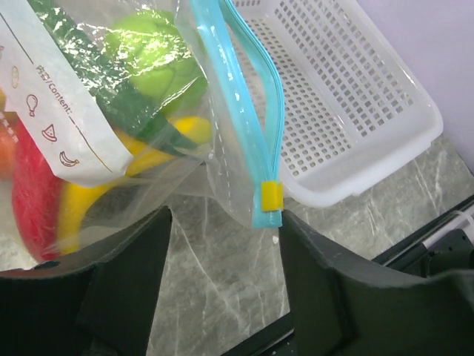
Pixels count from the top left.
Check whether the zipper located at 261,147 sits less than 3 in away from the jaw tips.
yes
